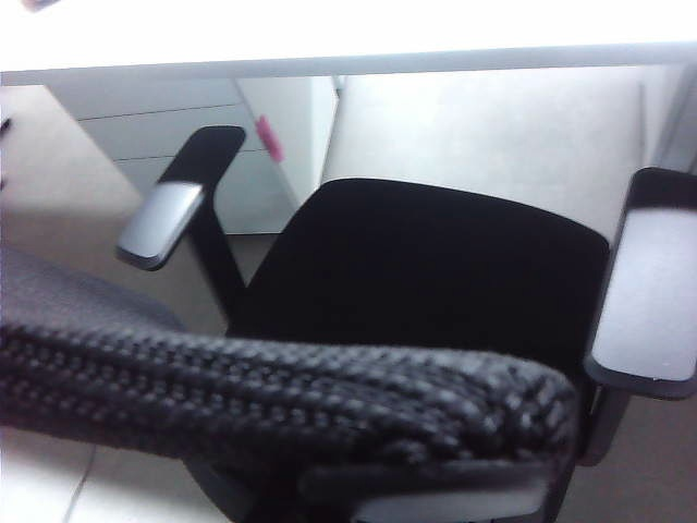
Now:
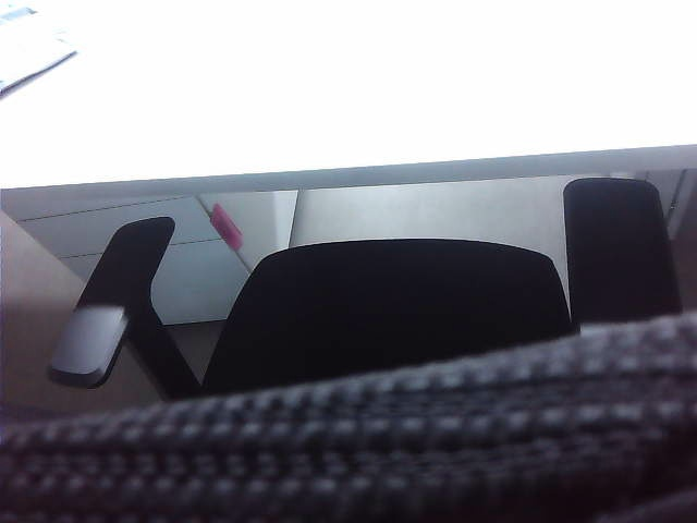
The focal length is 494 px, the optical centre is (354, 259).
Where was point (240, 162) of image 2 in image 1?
[311, 50]
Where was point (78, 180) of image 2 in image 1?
[164, 62]
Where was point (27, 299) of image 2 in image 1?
[73, 205]
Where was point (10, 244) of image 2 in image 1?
[55, 154]
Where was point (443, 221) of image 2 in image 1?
[475, 155]
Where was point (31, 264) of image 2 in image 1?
[76, 173]
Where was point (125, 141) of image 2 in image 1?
[204, 30]
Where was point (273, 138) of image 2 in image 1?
[342, 31]
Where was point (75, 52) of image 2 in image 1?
out of view
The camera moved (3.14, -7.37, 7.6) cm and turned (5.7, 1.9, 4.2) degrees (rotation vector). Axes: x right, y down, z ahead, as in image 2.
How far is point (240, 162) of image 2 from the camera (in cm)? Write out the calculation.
In image 1: (311, 50)
Lens distortion: small
Without the rotation = (311, 50) rotated by (-5.7, -1.9, -4.2) degrees = (283, 109)
Shift in y = 109 − 162 = -53 px
Pixels from centre = 109 − 259 = -150 px
Depth = (focal length × move down − pixels from centre × move ahead) ÷ shift = (494 × (-7.37) − (-150) × 7.6) ÷ (-53) = (-3640.78 − (-1140)) ÷ (-53) = -2500.78 ÷ (-53) = 47.2 cm
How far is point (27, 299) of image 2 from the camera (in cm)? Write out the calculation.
In image 1: (73, 205)
Lens distortion: small
Without the rotation = (73, 205) rotated by (-5.7, -1.9, -4.2) degrees = (51, 275)
Shift in x = 51 − 27 = 24 px
Pixels from centre = 51 − 354 = -303 px
Depth = (focal length × move right − pixels from centre × move ahead) ÷ shift = (494 × 3.14 − (-303) × 7.6) ÷ 24 = (1551.16 − (-2302.8)) ÷ 24 = 3853.96 ÷ 24 = 160.6 cm
